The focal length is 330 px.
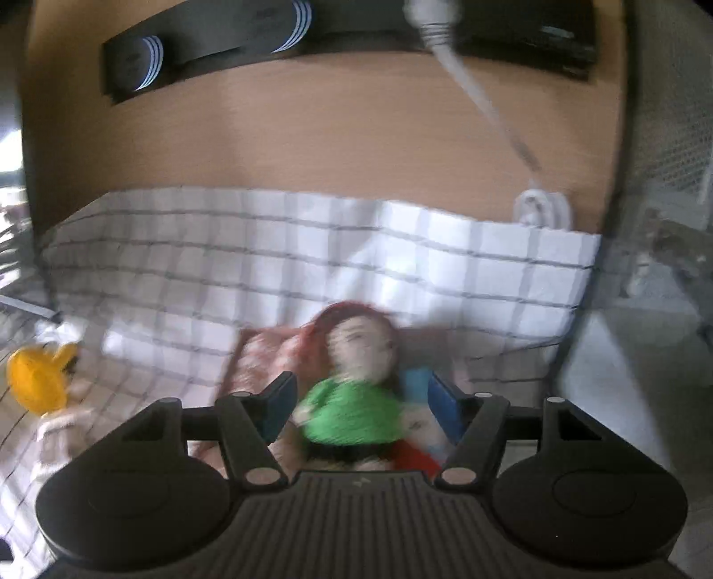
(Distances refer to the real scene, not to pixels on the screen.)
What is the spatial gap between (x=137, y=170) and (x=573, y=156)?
0.468 meters

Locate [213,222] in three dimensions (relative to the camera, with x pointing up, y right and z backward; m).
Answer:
(0.086, -0.164, -0.339)

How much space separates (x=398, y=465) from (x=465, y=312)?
0.156 metres

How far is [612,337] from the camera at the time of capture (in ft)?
0.665

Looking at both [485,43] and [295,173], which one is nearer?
[485,43]

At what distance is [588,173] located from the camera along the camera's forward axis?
24.5 cm

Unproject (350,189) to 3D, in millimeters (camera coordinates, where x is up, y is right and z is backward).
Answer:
(103, -12, -299)

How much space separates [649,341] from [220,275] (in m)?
0.396

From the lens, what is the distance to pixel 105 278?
35.6 centimetres

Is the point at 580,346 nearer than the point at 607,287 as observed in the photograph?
No

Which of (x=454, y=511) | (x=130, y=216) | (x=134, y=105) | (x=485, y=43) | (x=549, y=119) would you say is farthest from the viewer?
(x=130, y=216)

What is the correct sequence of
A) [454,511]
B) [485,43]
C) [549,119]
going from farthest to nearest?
[549,119] > [485,43] > [454,511]

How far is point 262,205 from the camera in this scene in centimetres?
32.2

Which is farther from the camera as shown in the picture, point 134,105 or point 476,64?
point 134,105

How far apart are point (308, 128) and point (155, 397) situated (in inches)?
12.74

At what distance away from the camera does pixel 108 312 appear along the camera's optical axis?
13.74 inches

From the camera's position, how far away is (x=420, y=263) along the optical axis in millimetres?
301

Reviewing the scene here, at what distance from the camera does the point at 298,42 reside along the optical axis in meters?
0.206

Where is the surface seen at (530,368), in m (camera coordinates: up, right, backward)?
(-0.073, 0.181, -0.325)

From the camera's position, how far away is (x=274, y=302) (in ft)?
1.160

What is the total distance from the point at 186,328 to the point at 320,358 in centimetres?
18.8

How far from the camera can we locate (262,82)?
0.816ft

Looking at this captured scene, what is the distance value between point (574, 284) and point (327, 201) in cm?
24.0
